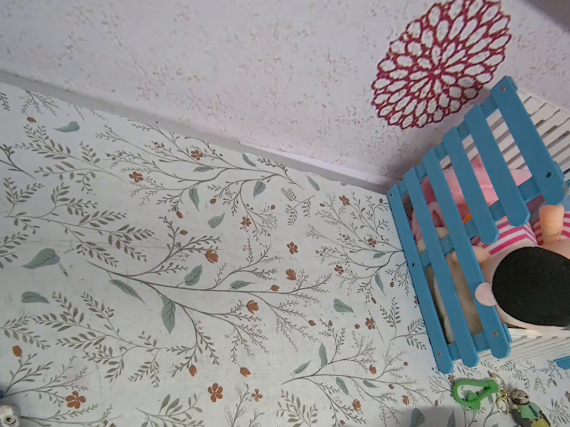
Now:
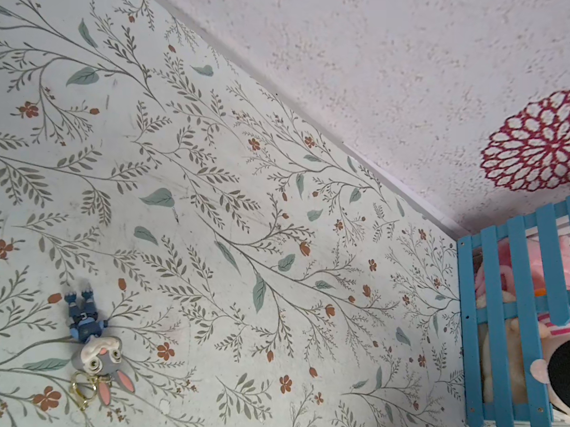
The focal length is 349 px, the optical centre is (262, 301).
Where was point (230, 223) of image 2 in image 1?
[124, 258]
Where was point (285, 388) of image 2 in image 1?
[216, 397]
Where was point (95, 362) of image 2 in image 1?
out of view
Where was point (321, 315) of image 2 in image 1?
[243, 314]
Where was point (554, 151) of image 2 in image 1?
[439, 77]
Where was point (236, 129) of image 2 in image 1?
[113, 169]
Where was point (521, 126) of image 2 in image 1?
[395, 66]
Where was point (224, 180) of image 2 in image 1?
[109, 221]
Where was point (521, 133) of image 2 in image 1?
[399, 73]
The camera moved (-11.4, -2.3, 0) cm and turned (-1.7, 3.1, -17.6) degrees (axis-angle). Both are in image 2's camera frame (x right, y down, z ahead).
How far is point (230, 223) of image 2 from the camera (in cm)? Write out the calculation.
In image 1: (124, 258)
Lens distortion: small
Without the rotation = (124, 258) rotated by (1.7, -3.1, 17.6) degrees = (123, 203)
Shift in x = 123 − 230 = -107 px
Pixels from centre = 123 − 262 = -139 px
Depth = (focal length × move right − pixels from centre × move ahead) / shift = (349 × (-11.4) − (-139) × 0) / (-107) = (-3978.6 − 0) / (-107) = -3978.6 / (-107) = 37.2 cm
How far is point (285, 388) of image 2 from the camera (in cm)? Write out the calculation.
In image 1: (216, 397)
Lens distortion: small
Without the rotation = (216, 397) rotated by (1.7, -3.1, 17.6) degrees = (172, 366)
Shift in x = 172 − 285 = -113 px
Pixels from centre = 172 − 262 = -90 px
Depth = (focal length × move right − pixels from centre × move ahead) / shift = (349 × (-11.4) − (-90) × 0) / (-113) = (-3978.6 − 0) / (-113) = -3978.6 / (-113) = 35.2 cm
